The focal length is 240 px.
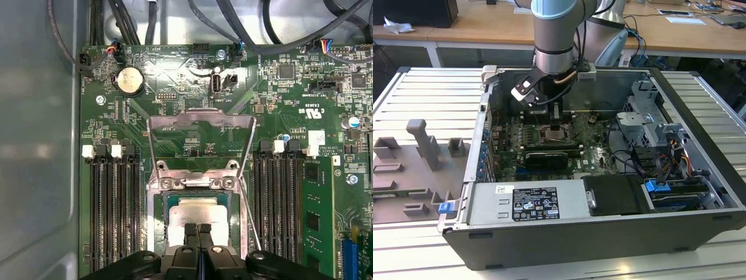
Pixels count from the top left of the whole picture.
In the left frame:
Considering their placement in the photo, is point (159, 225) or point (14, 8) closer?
point (14, 8)

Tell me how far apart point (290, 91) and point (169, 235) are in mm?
144

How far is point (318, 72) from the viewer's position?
18.9 centimetres

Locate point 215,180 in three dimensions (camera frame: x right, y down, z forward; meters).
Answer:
(0.022, 0.031, 0.179)

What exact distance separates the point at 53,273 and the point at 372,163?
0.241m

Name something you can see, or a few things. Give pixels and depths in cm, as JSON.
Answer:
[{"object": "cpu cover", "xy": [200, 121], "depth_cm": 18.1}]

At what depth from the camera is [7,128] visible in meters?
0.111

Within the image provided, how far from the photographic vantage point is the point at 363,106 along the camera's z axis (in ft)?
0.618

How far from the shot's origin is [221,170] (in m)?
0.181

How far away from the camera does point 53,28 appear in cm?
14.7

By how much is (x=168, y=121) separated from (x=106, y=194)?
0.236 feet

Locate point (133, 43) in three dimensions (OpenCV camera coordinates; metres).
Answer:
(-0.045, -0.081, 0.200)

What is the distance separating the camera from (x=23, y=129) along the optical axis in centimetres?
12.3

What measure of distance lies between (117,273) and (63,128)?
112mm

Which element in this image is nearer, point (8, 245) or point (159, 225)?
point (8, 245)

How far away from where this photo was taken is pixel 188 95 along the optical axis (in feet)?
0.613

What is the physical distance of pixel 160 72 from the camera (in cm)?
18.8

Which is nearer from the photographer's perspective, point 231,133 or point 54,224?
point 54,224
